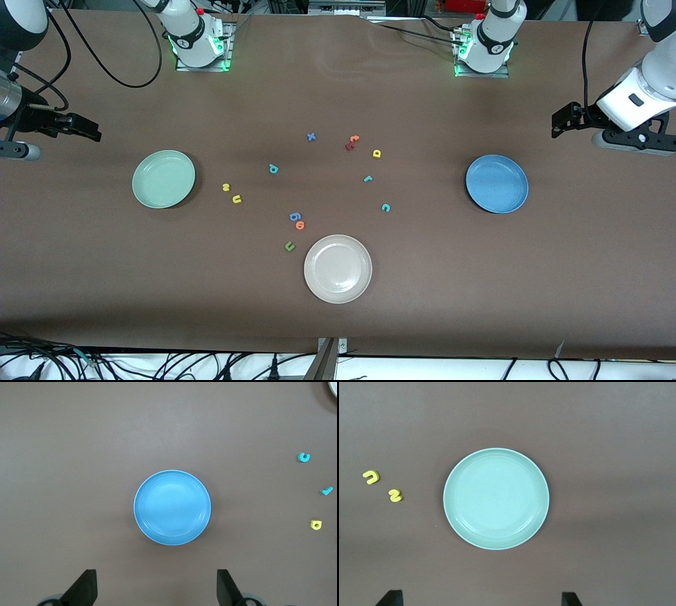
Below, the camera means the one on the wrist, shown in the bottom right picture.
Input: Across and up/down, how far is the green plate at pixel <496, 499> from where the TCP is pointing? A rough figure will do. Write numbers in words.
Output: Right: zero centimetres / up: two centimetres
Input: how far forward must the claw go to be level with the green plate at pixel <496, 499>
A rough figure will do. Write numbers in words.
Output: Thirty-seven centimetres
